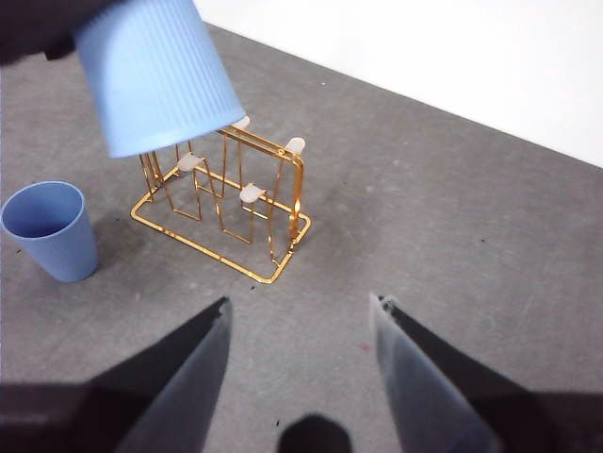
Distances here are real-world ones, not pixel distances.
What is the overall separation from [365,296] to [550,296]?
25.7cm

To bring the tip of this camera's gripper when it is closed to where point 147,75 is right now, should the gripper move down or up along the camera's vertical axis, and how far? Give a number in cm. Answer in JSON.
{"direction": "up", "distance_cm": 9.7}

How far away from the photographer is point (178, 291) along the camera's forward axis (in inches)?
20.54

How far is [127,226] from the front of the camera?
22.48 inches

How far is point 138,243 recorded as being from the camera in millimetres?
555

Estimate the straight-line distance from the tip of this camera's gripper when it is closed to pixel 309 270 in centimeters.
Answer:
42.9

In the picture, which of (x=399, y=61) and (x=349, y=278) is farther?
(x=399, y=61)

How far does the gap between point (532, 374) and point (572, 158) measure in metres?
0.449

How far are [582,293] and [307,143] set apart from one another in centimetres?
46.1

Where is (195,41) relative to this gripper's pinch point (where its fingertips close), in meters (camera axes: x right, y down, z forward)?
(-0.057, -0.117, 0.079)

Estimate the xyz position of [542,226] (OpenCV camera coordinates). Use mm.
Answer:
(359, 1, 658)

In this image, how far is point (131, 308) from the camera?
501mm

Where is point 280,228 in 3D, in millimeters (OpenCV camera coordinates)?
(-41, 5, 597)

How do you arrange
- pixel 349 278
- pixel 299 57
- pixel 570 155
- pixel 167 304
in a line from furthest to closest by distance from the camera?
1. pixel 299 57
2. pixel 570 155
3. pixel 349 278
4. pixel 167 304

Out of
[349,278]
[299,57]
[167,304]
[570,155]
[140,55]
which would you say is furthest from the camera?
[299,57]

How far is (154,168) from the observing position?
632mm

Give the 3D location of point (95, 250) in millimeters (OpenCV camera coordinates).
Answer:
(-257, 31, 514)

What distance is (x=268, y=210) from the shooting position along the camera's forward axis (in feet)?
2.006

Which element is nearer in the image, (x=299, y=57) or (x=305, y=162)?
(x=305, y=162)

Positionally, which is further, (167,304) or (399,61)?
(399,61)

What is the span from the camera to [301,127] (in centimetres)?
73.5

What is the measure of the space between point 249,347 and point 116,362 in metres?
0.142

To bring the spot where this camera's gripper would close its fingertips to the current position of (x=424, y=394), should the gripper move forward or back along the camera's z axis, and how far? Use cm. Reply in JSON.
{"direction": "back", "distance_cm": 4.1}

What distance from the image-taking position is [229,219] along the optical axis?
0.598m

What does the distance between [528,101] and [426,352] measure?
2.547 feet

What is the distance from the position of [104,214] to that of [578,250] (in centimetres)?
68.1

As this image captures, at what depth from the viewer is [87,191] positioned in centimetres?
59.8
